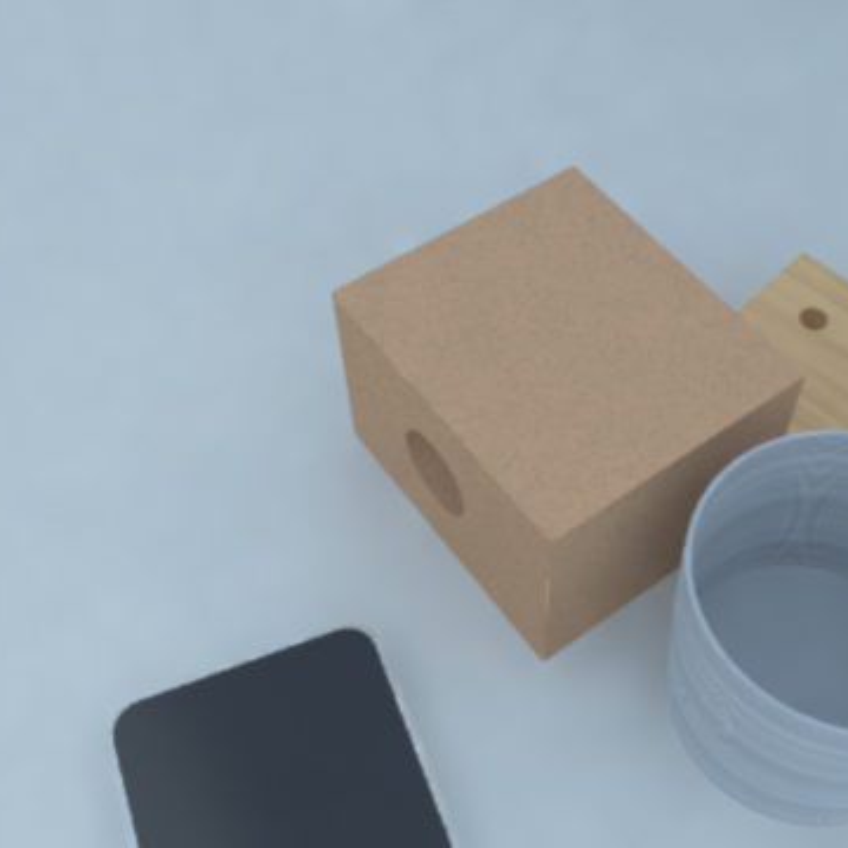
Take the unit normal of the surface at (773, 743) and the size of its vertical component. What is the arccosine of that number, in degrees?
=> 88 degrees.
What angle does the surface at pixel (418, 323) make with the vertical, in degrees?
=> 90 degrees.
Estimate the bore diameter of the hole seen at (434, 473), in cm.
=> 2.6 cm.
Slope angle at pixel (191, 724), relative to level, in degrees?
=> 0 degrees.
